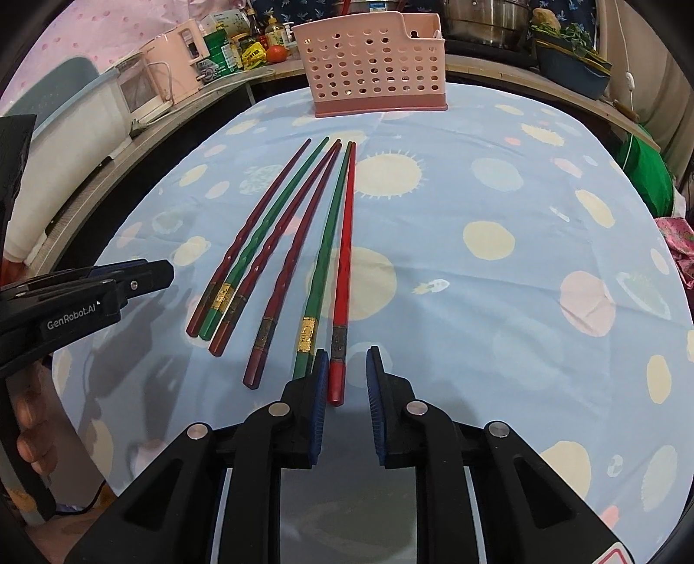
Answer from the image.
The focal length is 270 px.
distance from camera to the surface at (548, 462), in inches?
3.1 inches
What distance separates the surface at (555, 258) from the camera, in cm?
13.5 centimeters
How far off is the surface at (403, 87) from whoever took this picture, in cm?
26.5 centimeters
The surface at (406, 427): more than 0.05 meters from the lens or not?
yes
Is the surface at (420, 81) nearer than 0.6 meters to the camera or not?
yes
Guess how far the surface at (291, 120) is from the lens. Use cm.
32.2 centimeters
